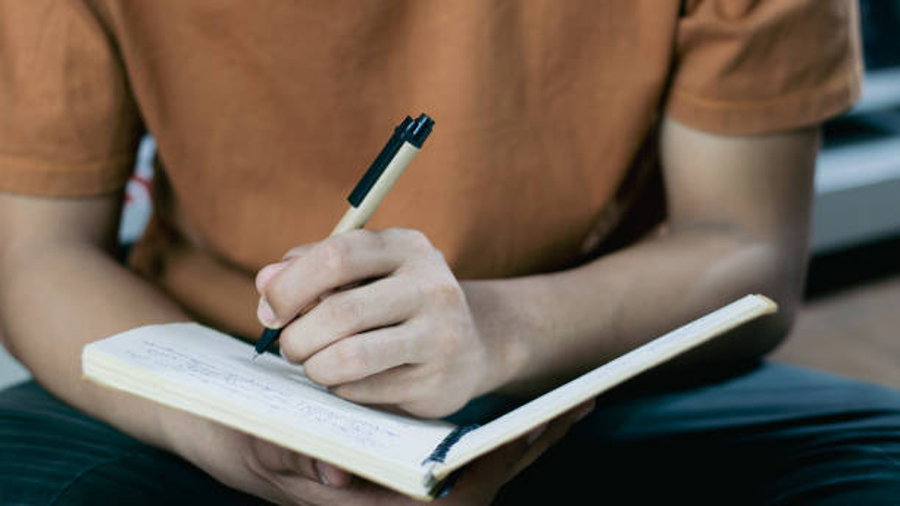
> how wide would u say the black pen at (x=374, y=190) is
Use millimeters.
I'd put it at 12 millimeters.
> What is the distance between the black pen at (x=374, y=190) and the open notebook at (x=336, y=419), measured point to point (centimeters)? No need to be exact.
Approximately 11 centimeters.
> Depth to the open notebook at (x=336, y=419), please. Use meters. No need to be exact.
0.53 meters from the camera.
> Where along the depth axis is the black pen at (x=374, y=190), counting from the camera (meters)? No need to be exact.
Depth: 0.57 meters.
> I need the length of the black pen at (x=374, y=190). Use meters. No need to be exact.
I'd put the black pen at (x=374, y=190) at 0.13 meters.
